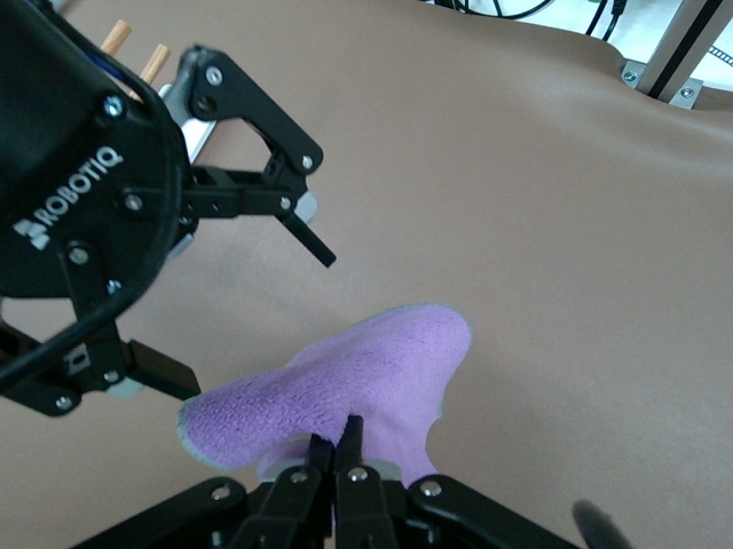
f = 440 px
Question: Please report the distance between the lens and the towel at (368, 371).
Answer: 16.2 centimeters

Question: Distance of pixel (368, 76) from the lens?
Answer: 57.1 centimeters

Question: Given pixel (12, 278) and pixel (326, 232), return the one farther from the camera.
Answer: pixel (326, 232)

